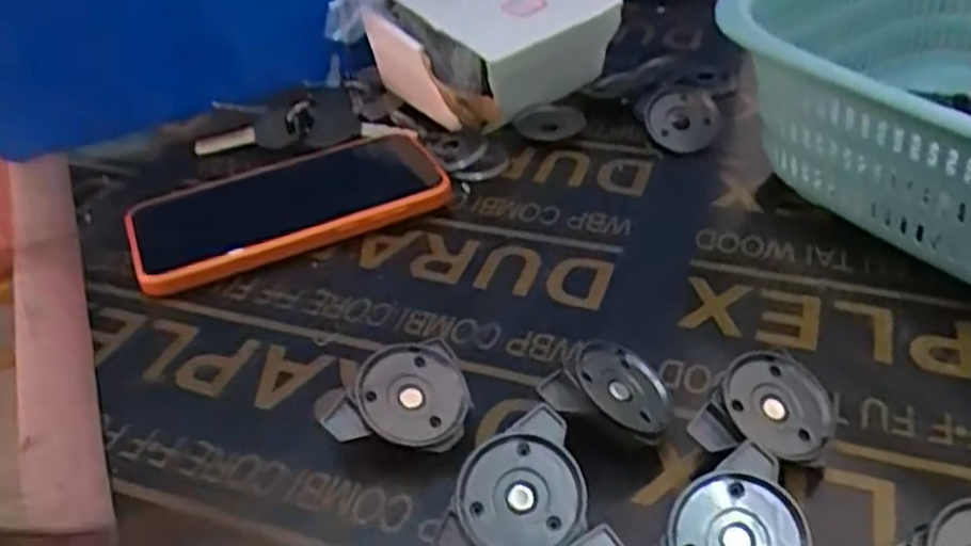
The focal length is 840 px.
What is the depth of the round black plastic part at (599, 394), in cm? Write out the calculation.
Edge pixels: (543, 379), (663, 438)
Real span ≈ 5.1 cm
Span in pixels = √((663 − 543)² + (438 − 379)²) = 134 px
Distance = focal length × real span ÷ span in pixels = 840 × 5.1 ÷ 134 = 32.0 cm
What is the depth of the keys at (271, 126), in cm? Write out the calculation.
Edge pixels: (194, 141), (360, 124)
Real span ≈ 10.4 cm
Span in pixels = √((360 − 194)² + (141 − 124)²) = 167 px
Distance = focal length × real span ÷ span in pixels = 840 × 10.4 ÷ 167 = 52.3 cm
